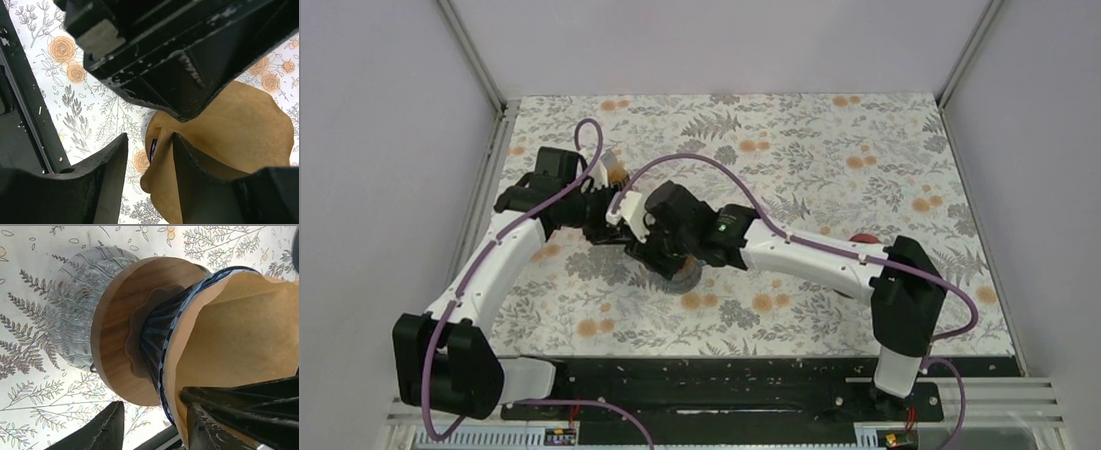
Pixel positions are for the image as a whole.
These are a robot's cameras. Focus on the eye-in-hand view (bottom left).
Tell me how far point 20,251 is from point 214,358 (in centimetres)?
16.5

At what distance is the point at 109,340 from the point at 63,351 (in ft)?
0.384

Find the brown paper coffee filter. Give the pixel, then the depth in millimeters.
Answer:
(245, 333), 195 millimeters

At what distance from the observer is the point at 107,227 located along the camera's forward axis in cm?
28.1

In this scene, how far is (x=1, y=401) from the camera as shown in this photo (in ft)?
0.848

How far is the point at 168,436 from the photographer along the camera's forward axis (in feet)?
1.304

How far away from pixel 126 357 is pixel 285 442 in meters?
0.098

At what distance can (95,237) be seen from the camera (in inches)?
10.89

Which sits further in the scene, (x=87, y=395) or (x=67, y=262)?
(x=87, y=395)

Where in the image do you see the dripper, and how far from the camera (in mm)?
(129, 333), 183 mm

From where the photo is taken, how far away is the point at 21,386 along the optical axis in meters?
0.266

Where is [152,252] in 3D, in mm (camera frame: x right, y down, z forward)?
(3, -83, 316)

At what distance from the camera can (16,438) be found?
27.3cm

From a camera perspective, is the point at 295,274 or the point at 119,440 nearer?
the point at 119,440

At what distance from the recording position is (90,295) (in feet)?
0.936

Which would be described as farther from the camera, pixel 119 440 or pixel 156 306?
pixel 156 306

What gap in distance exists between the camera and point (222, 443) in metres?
0.088

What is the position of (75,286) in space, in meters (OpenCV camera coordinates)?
(-0.064, -0.043, 0.276)
